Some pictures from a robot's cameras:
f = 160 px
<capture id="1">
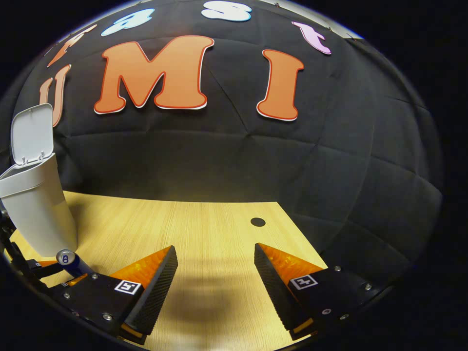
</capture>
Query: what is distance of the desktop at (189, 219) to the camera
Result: 53.3 cm
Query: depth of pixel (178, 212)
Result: 56.1 cm
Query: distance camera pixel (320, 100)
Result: 54.5 cm
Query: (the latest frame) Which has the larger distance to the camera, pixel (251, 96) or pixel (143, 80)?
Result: Pixel (251, 96)
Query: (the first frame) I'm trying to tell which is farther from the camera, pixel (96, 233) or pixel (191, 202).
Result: Pixel (191, 202)
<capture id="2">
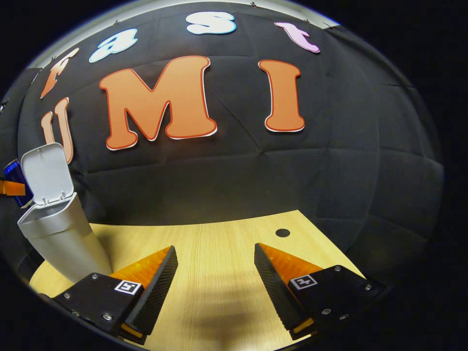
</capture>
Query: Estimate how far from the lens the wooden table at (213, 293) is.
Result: 30.0 cm
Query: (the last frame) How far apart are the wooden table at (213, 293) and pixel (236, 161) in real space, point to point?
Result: 49.6 cm
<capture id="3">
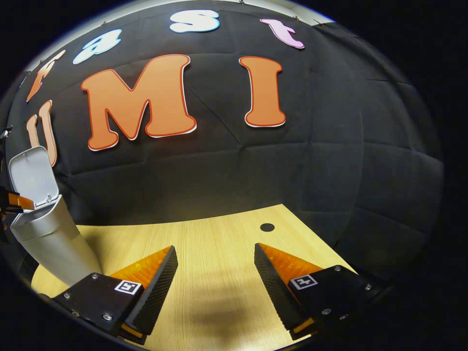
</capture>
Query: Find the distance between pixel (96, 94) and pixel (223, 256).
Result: 79.0 cm
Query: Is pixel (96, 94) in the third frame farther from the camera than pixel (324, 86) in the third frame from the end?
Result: No
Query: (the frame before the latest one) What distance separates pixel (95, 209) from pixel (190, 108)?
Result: 65.5 cm
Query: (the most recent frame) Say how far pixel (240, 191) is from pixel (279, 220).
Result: 23.0 cm
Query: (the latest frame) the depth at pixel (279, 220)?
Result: 64.5 cm
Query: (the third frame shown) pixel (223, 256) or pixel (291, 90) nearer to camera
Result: Pixel (223, 256)
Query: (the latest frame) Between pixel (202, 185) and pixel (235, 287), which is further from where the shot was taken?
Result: Pixel (202, 185)
